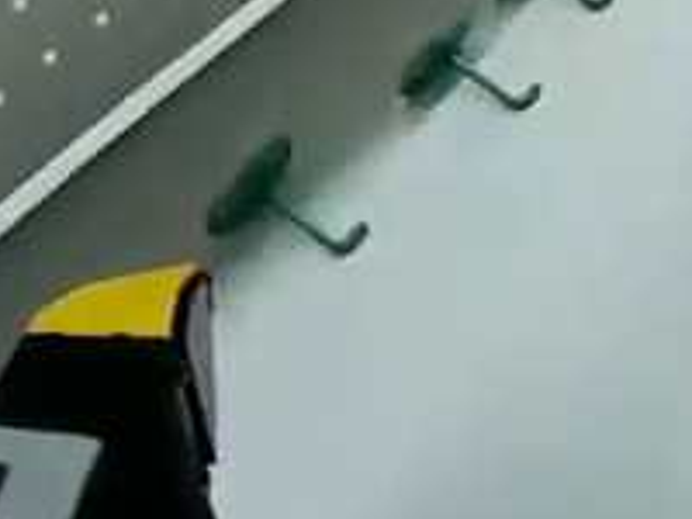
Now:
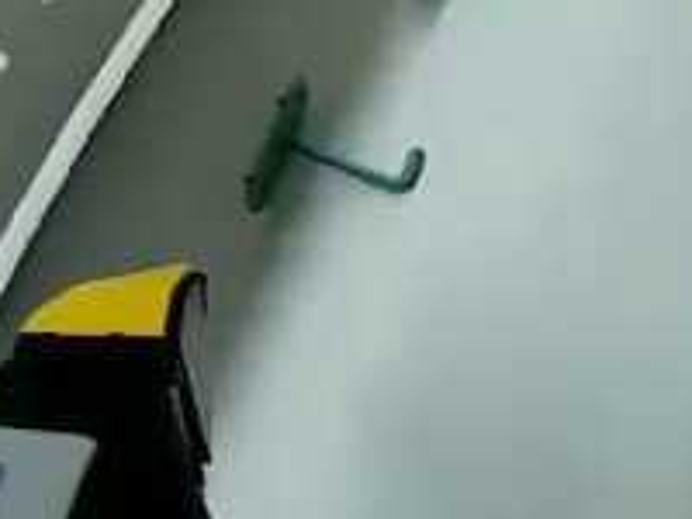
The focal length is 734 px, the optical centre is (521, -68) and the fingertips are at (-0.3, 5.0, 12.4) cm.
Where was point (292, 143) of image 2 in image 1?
[266, 193]
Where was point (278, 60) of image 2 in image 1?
[276, 127]
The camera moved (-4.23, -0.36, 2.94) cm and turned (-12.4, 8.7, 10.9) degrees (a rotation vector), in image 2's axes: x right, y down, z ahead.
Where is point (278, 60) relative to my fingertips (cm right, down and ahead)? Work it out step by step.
In image 1: (276, 127)
Lens distortion: significant, but it mostly cancels in the depth
Without the rotation = (276, 127) rotated by (12.4, -8.7, -10.9) degrees = (186, 25)
Disparity in x = 186 − 278 = -92 px
Pixels from centre = 186 − 521 = -335 px
Depth = (focal length × move right − pixels from centre × move ahead) / disparity = (734 × (-4.23) − (-335) × 2.94) / (-92) = (-3104.82 − (-984.9)) / (-92) = -2119.92 / (-92) = 23.0 cm
Right of the camera ≈ -8.0 cm
Down from the camera ≈ 4.2 cm
From the fingertips = (right, down, depth) − fingertips = (-8.0, 4.2, 23.0) − (-0.3, 5.0, 12.4) = (-7.7, -0.8, 10.6) cm
Between the fingers? no
